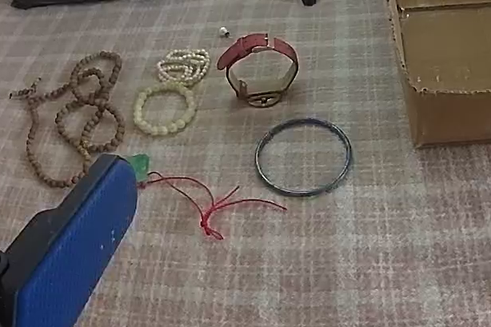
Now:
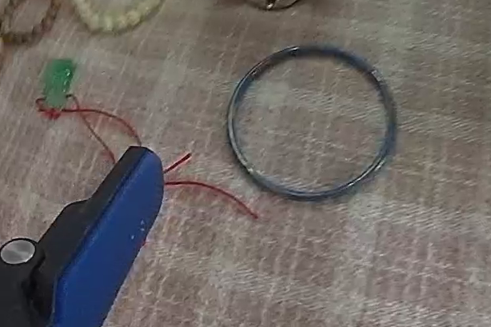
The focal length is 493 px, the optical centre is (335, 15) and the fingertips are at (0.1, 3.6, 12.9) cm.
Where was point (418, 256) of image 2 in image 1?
[380, 210]
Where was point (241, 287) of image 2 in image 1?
[285, 247]
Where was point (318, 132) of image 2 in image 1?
[309, 161]
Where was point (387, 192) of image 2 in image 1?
[354, 182]
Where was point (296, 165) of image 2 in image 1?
[300, 180]
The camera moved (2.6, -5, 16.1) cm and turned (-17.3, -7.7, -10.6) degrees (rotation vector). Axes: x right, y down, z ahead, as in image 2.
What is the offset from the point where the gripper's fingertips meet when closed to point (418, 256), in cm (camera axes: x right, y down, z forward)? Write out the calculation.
Same point in image 1: (380, 210)
Lens distortion: large, but it has little effect on this depth
Without the rotation = (380, 210) rotated by (17.3, 7.7, 10.6) degrees = (421, 65)
Disparity in y = 65 - 256 = -191 px
Pixels from centre = 65 - 15 = 50 px
Depth = (focal length * move down - pixels from centre * move ahead) / disparity = (493 * (-5) - 50 * 16.1) / (-191) = (-2465 - 805) / (-191) = -3270 / (-191) = 17.1 cm
Right of the camera ≈ 3.2 cm
Down from the camera ≈ 9.2 cm
Offset = (right, down, depth) - fingertips = (3.2, 9.2, 17.1) - (0.1, 3.6, 12.9) = (3.1, 5.6, 4.2) cm
Is that point where the fingertips would close? no
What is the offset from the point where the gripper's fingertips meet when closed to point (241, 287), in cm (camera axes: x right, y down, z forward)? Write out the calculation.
Same point in image 1: (285, 247)
Lens distortion: large, but it has little effect on this depth
Without the rotation = (285, 247) rotated by (17.3, 7.7, 10.6) degrees = (328, 77)
Disparity in y = 77 - 287 = -210 px
Pixels from centre = 77 - 15 = 62 px
Depth = (focal length * move down - pixels from centre * move ahead) / disparity = (493 * (-5) - 62 * 16.1) / (-210) = (-2465 - 998.2) / (-210) = -3463.2 / (-210) = 16.5 cm
Right of the camera ≈ -3.6 cm
Down from the camera ≈ 10.4 cm
Offset = (right, down, depth) - fingertips = (-3.6, 10.4, 16.5) - (0.1, 3.6, 12.9) = (-3.7, 6.8, 3.6) cm
Is that point where the fingertips would close? no
